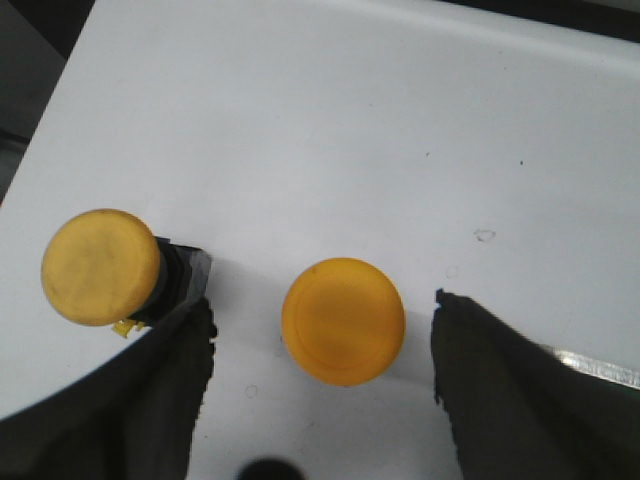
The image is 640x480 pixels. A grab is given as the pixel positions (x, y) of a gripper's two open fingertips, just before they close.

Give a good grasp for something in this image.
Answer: [[101, 357], [166, 204]]

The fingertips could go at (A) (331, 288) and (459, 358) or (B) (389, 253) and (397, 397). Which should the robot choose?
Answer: B

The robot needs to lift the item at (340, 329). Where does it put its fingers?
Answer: [[263, 349], [425, 300]]

